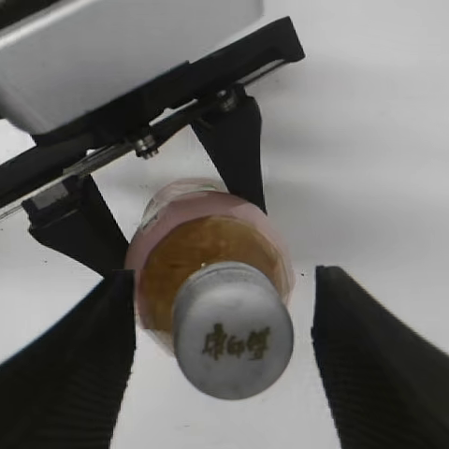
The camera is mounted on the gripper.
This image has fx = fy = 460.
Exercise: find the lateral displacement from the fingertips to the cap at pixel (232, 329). 1 millimeter right, roughly.
